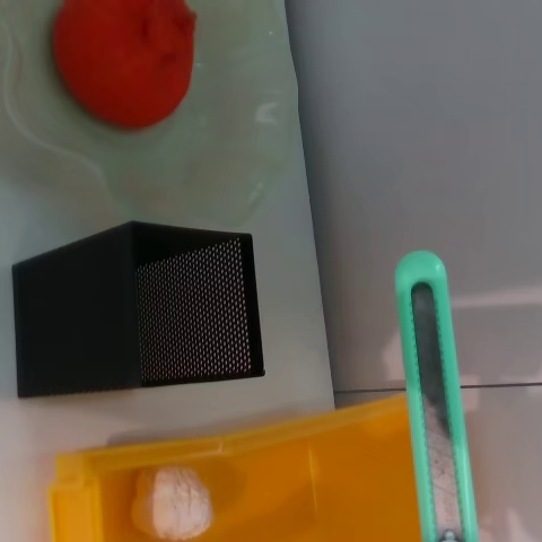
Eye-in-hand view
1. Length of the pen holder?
12.7 cm
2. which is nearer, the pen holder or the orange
the pen holder
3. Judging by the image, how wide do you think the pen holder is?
6.9 cm
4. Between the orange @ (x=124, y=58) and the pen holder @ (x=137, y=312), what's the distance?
16.1 cm
